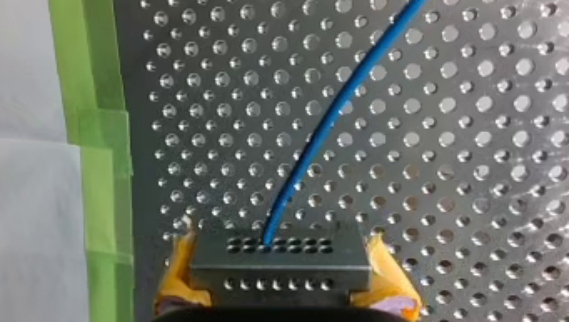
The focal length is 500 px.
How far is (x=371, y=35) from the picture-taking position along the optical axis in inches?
12.00

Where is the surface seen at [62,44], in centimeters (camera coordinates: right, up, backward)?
(-15.6, 8.2, -35.5)

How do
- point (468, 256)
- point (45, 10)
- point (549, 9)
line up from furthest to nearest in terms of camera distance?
1. point (45, 10)
2. point (468, 256)
3. point (549, 9)

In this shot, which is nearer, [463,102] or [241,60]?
[463,102]

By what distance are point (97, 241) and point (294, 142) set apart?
0.567 feet

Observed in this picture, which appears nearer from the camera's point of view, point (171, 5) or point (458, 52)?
point (458, 52)

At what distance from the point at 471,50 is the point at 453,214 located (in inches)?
3.83

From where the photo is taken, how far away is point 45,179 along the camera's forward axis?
1.252 feet

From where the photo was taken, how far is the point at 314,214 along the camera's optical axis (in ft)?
1.088

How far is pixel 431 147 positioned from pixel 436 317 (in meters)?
0.111

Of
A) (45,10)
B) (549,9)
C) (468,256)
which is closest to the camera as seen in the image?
(549,9)

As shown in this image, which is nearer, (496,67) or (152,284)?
(496,67)

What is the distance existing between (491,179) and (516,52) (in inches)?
2.87

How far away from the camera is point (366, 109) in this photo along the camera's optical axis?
0.312m

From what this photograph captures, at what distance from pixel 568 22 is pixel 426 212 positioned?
0.130 m

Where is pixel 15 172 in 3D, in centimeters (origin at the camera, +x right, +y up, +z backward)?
(-20.9, -0.9, -38.8)

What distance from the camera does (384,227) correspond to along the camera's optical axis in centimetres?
32.2

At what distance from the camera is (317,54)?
1.029 ft

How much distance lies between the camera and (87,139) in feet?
1.193

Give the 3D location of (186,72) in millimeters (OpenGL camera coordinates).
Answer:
(-66, 59, -337)

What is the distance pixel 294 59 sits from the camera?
12.59 inches

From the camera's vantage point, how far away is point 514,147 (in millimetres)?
296

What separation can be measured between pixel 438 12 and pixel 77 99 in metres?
0.248
